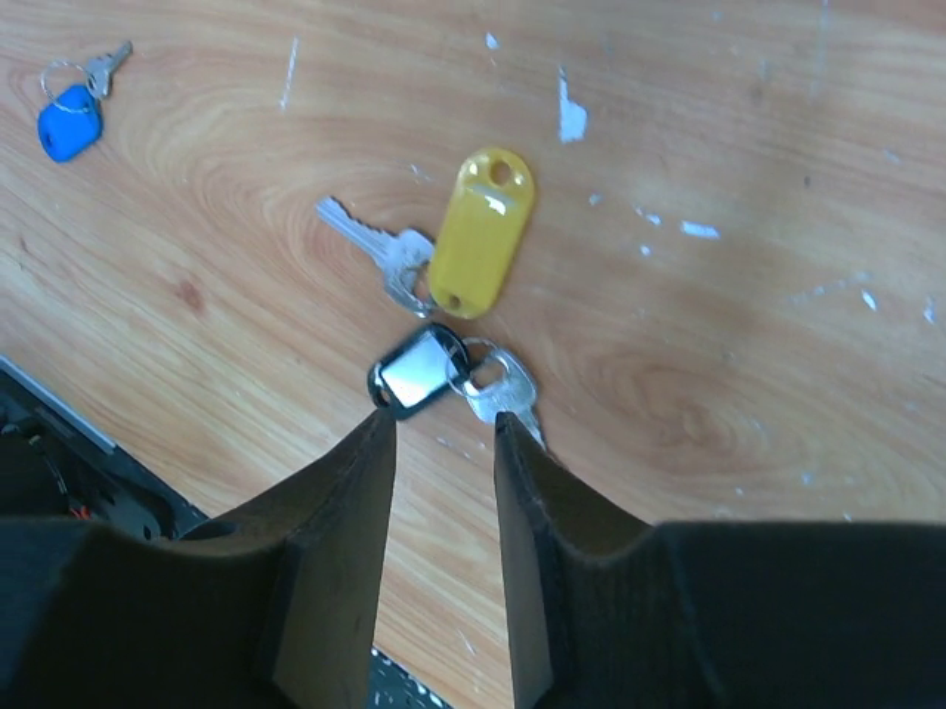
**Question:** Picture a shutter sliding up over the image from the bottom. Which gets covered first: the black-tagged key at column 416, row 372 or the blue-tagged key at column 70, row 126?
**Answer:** The black-tagged key.

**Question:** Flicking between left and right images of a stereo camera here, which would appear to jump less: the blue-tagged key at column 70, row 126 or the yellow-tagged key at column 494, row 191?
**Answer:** The blue-tagged key.

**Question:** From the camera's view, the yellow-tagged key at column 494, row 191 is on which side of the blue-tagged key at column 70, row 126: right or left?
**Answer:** Right.

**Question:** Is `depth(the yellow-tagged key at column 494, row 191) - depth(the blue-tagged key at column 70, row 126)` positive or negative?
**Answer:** Negative.

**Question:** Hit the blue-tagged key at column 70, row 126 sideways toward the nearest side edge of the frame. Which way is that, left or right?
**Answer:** Left.

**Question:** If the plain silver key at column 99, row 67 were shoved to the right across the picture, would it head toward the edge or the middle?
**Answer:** The middle.

